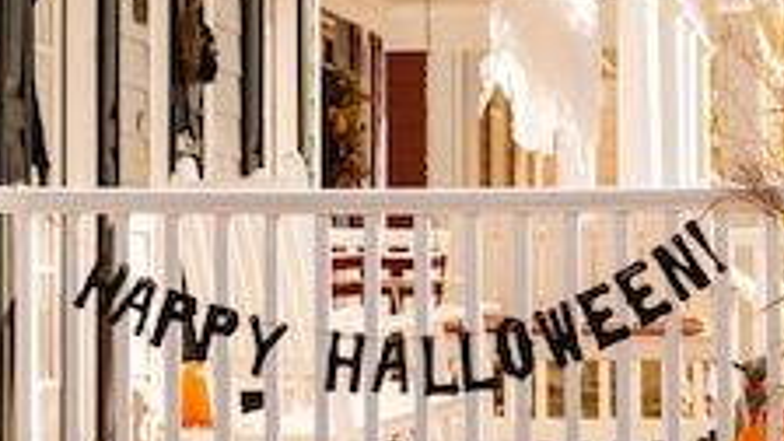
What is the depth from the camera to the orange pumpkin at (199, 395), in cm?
1426.6
